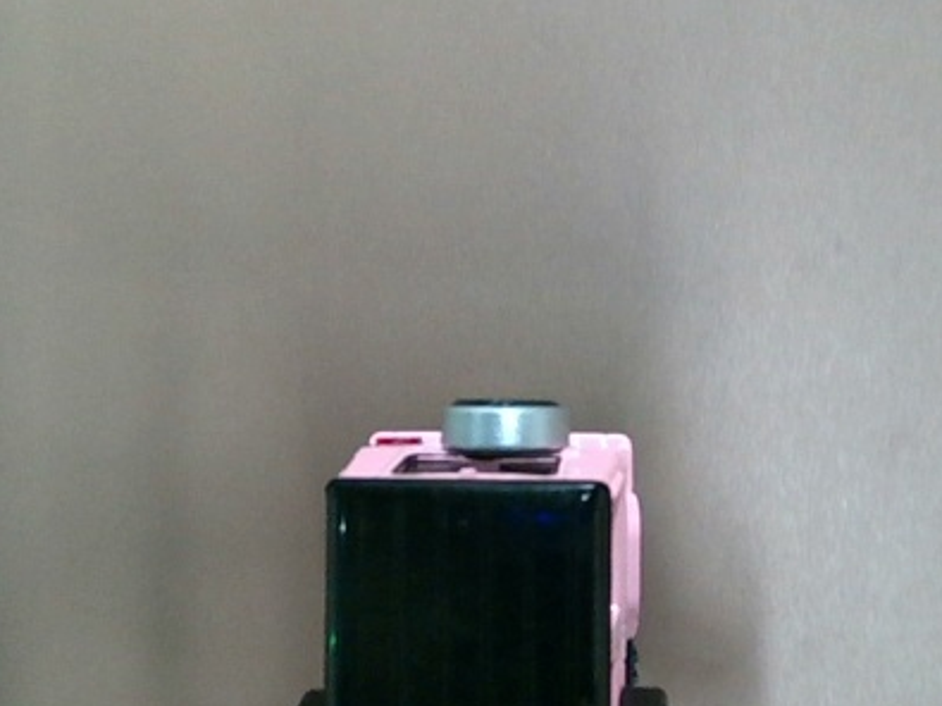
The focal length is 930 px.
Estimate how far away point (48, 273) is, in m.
0.195
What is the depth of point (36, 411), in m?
0.194
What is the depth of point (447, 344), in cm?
18.8
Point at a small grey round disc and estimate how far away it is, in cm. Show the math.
Pixel: (480, 425)
Edges: (444, 426), (568, 426)
Span in the image = 568 − 444 = 124 px
Physical span ≈ 1.9 cm
Distance from the camera = focal length × physical span / span in the image = 930 × 1.9 / 124 = 14.2 cm
